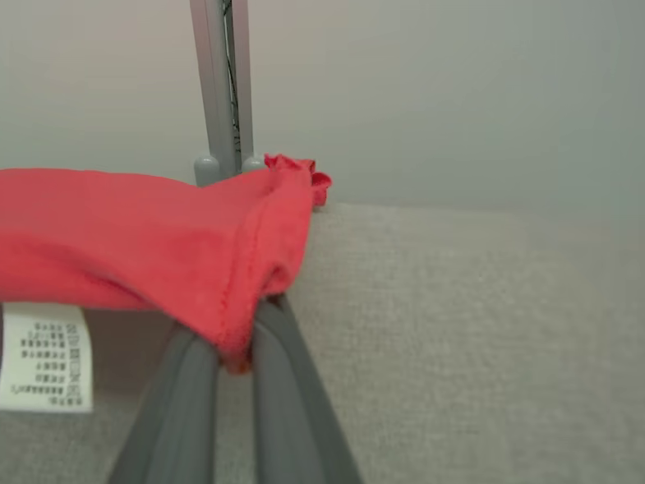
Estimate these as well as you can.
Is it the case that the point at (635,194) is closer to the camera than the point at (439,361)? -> No.
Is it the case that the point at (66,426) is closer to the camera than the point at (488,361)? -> Yes.
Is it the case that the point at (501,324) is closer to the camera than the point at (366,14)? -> Yes.
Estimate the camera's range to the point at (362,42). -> 44.9 centimeters.
